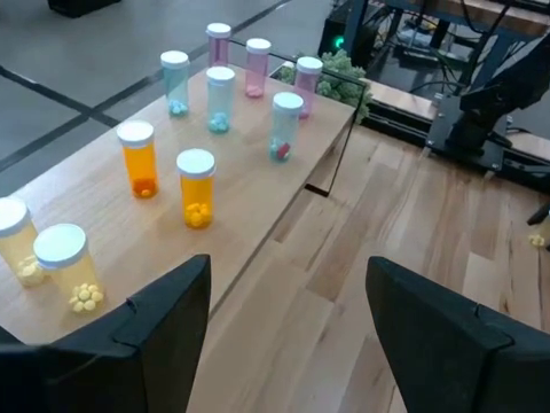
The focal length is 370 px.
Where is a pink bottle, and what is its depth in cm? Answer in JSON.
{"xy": [258, 45], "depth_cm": 40.6}
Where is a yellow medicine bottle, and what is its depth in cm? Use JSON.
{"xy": [195, 161], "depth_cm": 26.0}
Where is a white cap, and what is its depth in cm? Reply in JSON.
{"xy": [1, 216], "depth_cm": 20.8}
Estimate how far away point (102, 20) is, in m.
2.852
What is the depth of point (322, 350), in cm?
38.9
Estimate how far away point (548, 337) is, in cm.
6.3
